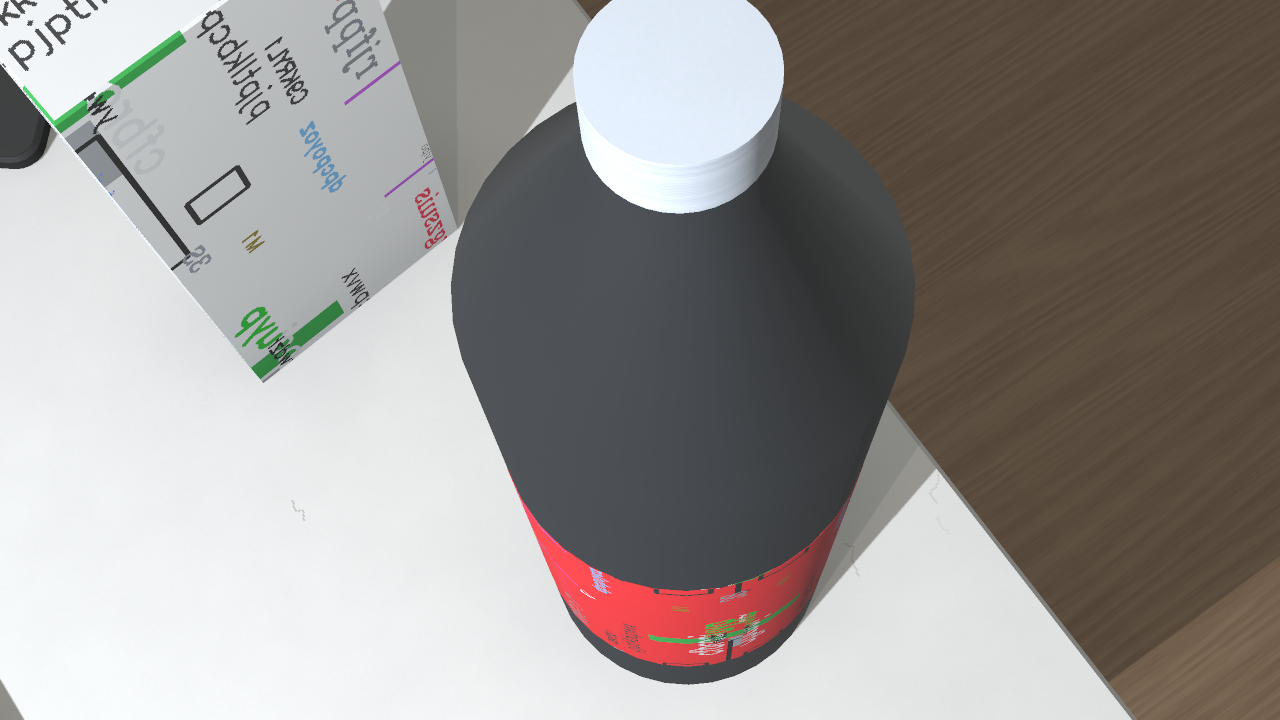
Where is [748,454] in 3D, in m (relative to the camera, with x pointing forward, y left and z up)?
(0.272, -0.019, -0.017)

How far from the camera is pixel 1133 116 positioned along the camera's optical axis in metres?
1.34

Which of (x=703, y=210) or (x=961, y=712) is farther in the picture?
(x=961, y=712)

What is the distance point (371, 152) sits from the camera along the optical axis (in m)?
0.47

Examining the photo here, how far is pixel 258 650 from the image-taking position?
507mm

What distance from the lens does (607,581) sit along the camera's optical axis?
363 millimetres

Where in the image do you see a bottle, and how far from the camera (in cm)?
[683,335], 25.2 cm

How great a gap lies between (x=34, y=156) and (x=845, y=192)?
394mm

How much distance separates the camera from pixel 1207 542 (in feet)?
3.99

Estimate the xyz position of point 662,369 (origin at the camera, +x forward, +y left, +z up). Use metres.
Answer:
(0.257, -0.004, -0.002)

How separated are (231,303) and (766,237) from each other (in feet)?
0.91

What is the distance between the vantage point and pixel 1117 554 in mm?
1214

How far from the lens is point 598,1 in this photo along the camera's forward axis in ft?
4.58

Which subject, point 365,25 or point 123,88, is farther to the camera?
point 365,25

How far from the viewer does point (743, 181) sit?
228mm

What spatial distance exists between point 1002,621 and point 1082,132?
0.92 metres

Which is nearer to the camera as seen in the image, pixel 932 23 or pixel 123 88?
pixel 123 88

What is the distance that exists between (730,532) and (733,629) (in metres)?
0.12
